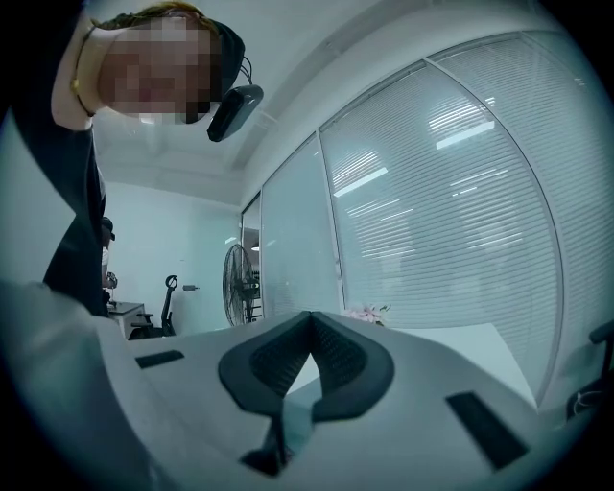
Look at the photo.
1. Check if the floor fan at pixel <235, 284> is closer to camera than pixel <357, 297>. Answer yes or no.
no
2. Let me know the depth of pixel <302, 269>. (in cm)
~112.1cm
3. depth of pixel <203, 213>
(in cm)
~205.7cm
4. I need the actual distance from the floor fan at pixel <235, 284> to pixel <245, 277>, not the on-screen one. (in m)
~0.111m
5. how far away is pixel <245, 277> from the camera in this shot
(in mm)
~1223mm
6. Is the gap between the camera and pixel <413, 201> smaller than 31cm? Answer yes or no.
no
